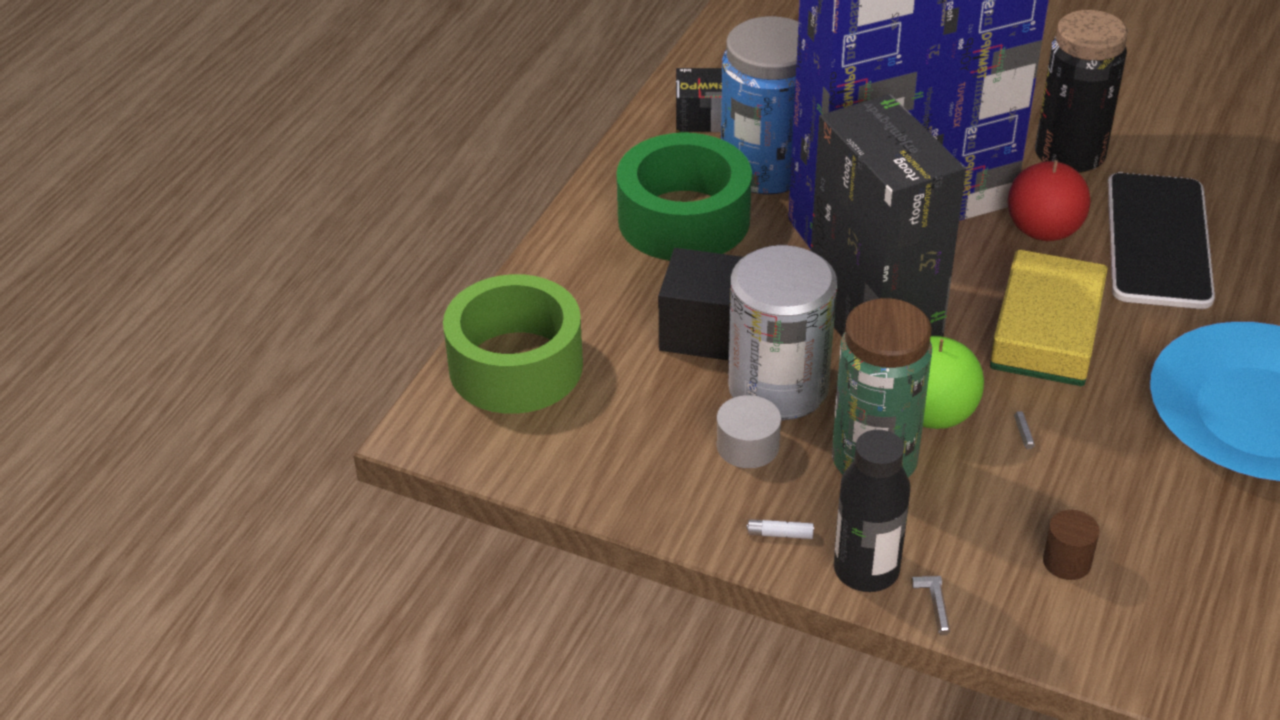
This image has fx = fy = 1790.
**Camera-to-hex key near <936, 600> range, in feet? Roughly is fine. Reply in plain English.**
The hex key near <936, 600> lies at roughly 4 ft from the camera.

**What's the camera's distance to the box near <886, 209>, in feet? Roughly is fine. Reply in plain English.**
The depth of the box near <886, 209> is 4 ft.

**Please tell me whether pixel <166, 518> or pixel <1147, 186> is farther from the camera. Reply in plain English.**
Of pixel <166, 518> and pixel <1147, 186>, the one farther from the camera is pixel <166, 518>.

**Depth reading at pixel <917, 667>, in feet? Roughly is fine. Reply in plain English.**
Pixel <917, 667> is at a depth of 4 ft.

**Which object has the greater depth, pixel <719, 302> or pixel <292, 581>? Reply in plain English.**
For pixel <719, 302> versus pixel <292, 581>, the deeper object is pixel <292, 581>.

